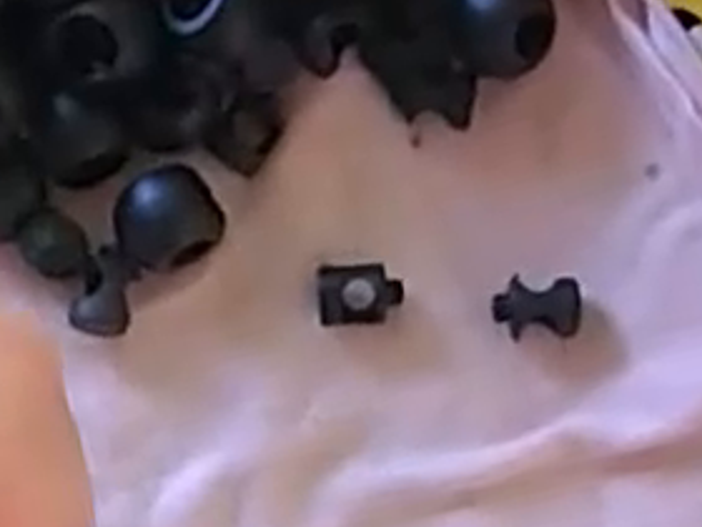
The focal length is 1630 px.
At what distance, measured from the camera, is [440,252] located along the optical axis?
0.794ft

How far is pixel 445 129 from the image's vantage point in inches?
9.64

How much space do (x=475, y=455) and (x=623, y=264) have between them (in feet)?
0.116

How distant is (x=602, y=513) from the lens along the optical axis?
9.26 inches

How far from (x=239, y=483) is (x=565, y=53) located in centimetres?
8.0

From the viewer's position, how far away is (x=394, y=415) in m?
0.238

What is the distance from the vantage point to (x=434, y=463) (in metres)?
0.237

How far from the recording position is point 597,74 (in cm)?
24.6

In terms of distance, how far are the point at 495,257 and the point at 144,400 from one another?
56mm

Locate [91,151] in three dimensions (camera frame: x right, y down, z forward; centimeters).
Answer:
(-3.7, -1.6, 23.2)

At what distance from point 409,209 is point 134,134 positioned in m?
0.042

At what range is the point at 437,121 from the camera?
24.4 centimetres

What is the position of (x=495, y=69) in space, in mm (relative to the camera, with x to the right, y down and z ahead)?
(21, -28, 239)

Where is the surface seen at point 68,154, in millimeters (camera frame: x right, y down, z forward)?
(-40, -16, 231)

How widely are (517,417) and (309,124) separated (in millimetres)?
53

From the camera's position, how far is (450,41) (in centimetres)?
24.3

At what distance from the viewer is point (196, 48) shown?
224mm

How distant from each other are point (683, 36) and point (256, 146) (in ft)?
0.207
